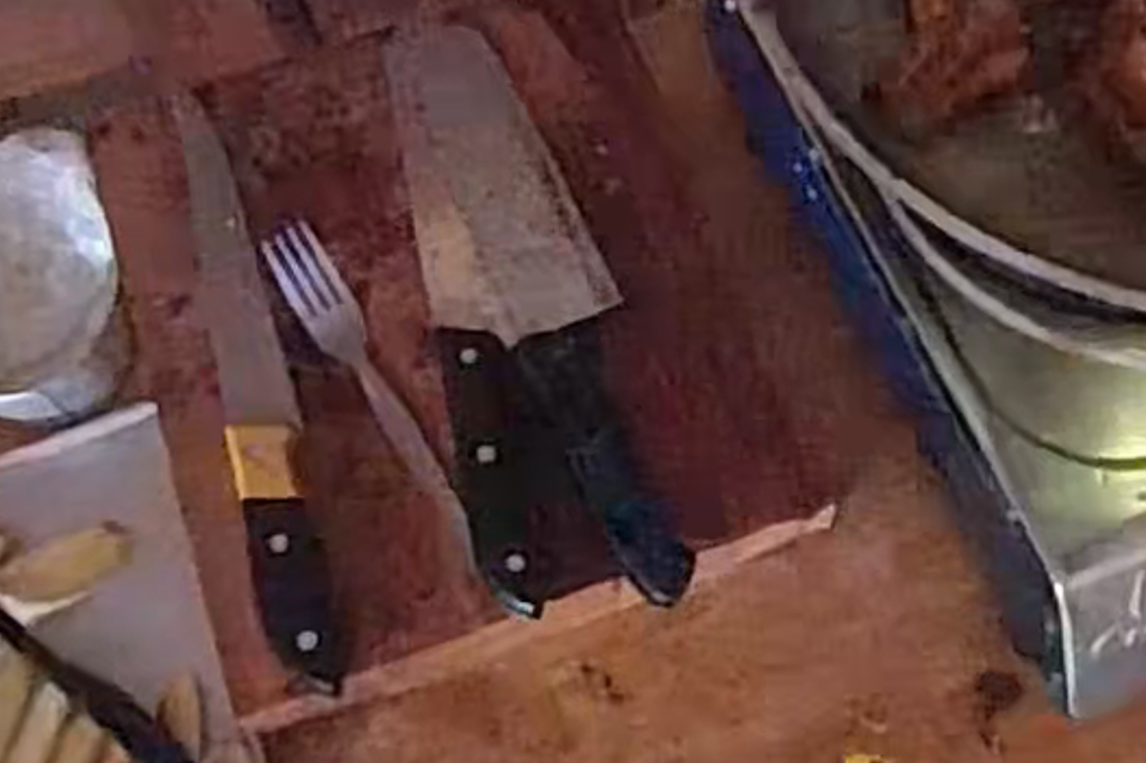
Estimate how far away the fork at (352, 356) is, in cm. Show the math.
Endpoints: (274, 230), (474, 564)
Physical size ~ 16.5 cm
Apparent size = sqrt((474 - 274)**2 + (564 - 230)**2) = 389 px
Focal length ~ 1490 px
Depth = focal length * physical size / apparent size = 1490 * 16.5 / 389 = 63.2 cm
